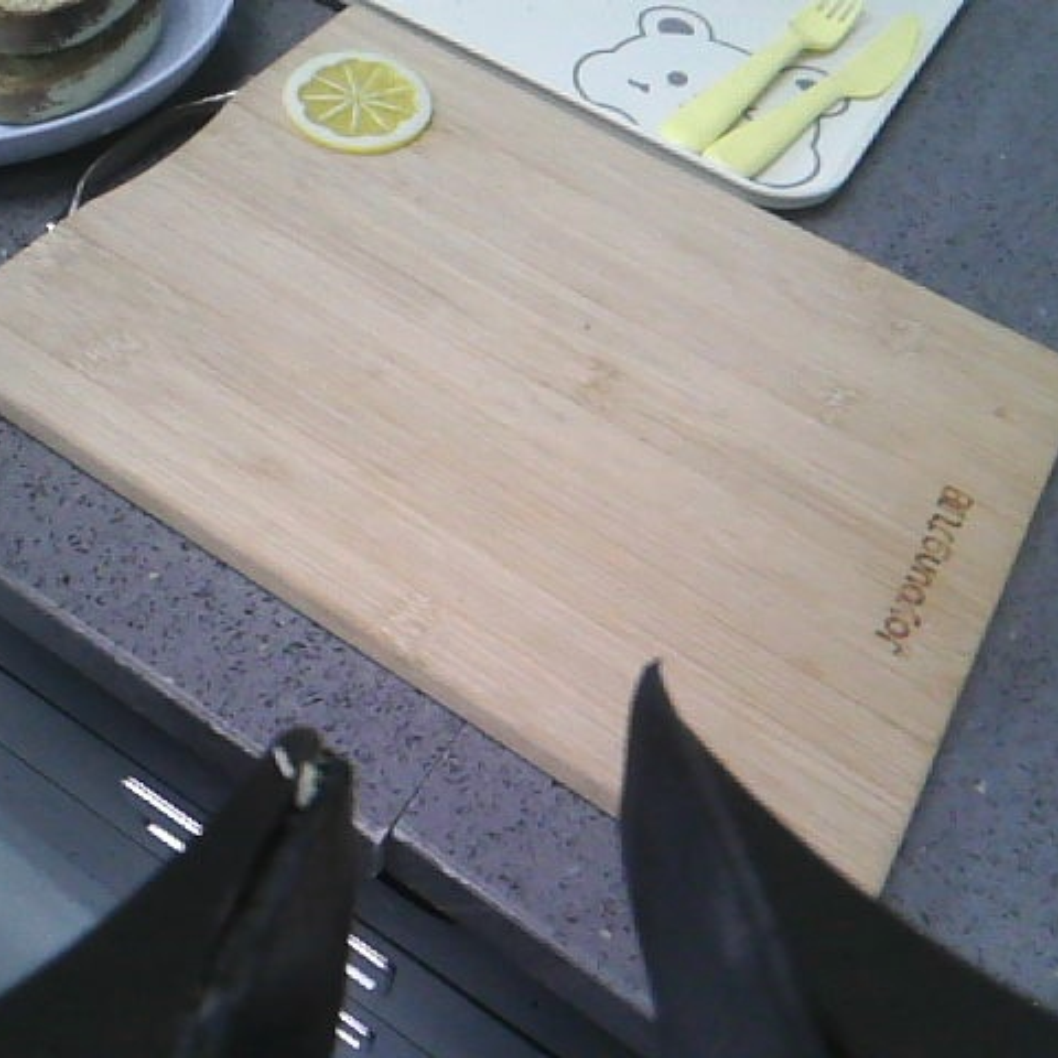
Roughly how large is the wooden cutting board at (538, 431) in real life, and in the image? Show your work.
True size: about 32.6 cm
Opposite edges: (94, 204), (973, 654)
Size in pixels = sqrt((973 - 94)^2 + (654 - 204)^2) = 987 px
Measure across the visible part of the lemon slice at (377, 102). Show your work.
True size: about 5.7 cm
Opposite edges: (285, 102), (430, 102)
Size in pixels = 430 - 285 = 145 px
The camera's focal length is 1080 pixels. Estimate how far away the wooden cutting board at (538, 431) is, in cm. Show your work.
Distance from the camera = focal length * true size / size in pixels = 1080 * 32.6 / 987 = 35.7 cm
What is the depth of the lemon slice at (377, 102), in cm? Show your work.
Distance from the camera = focal length * true size / size in pixels = 1080 * 5.7 / 145 = 42.5 cm
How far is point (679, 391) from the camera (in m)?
0.370
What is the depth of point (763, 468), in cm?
35.5
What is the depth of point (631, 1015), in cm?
28.4
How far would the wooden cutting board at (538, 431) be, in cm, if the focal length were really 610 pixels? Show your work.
Distance from the camera = focal length * true size / size in pixels = 610 * 32.6 / 987 = 20.1 cm
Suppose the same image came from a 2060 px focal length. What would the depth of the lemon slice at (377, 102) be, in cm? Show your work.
Distance from the camera = focal length * true size / size in pixels = 2060 * 5.7 / 145 = 81.0 cm
